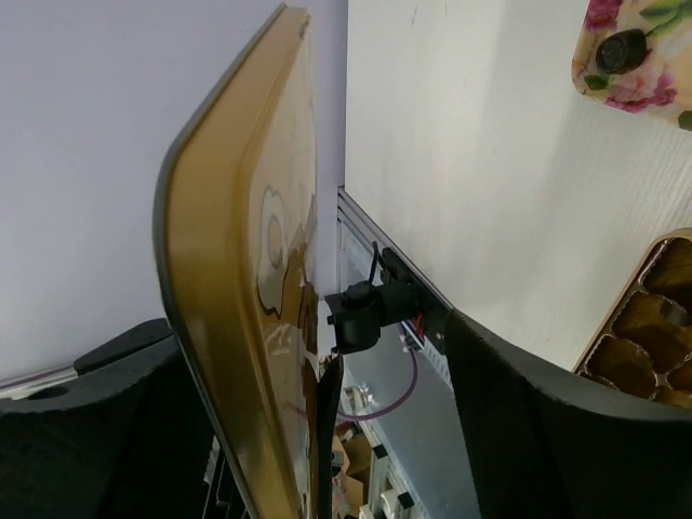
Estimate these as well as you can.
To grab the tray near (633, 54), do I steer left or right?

right

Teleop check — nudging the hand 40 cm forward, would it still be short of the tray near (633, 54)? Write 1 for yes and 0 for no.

0

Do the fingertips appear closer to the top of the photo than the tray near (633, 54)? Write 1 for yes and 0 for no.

0

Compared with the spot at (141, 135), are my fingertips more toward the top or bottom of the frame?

bottom

